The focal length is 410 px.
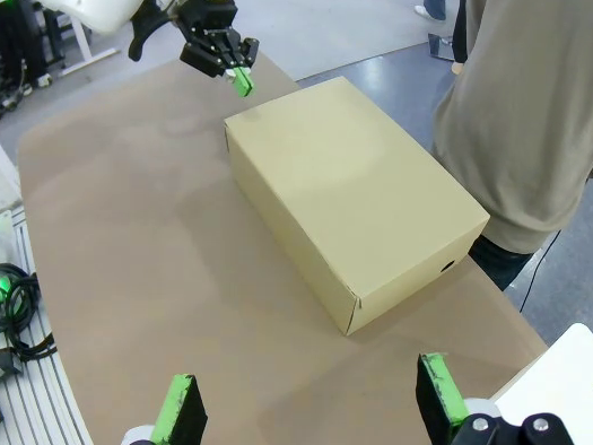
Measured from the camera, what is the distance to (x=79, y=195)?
70.6 cm

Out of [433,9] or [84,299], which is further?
[433,9]

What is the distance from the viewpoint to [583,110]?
0.38 meters

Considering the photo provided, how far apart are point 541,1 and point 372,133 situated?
0.29 m

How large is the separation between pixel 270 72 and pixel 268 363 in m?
0.59

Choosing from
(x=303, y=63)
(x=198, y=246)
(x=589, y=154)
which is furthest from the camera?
(x=303, y=63)

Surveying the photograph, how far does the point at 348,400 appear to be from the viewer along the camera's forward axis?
453 millimetres

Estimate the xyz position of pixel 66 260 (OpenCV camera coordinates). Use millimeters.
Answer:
(-393, 61, 627)

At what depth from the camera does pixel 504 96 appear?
46.8cm

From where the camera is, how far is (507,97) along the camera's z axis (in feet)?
1.52

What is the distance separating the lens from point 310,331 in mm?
508

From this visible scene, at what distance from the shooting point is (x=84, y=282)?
596mm

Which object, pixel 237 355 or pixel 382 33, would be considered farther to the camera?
pixel 382 33

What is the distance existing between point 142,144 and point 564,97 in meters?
0.71

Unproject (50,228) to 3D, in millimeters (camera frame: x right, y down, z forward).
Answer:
(-458, 7, 674)

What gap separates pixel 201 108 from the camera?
78.7 cm

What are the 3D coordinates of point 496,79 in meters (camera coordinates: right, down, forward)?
(0.257, -0.188, 0.471)

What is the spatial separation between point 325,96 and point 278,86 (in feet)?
0.72

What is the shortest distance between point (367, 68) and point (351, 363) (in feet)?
6.46

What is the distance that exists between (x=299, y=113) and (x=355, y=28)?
1989 mm

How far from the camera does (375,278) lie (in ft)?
1.43

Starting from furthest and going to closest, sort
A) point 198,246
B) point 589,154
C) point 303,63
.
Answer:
1. point 303,63
2. point 198,246
3. point 589,154

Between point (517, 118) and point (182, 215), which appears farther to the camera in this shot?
point (182, 215)
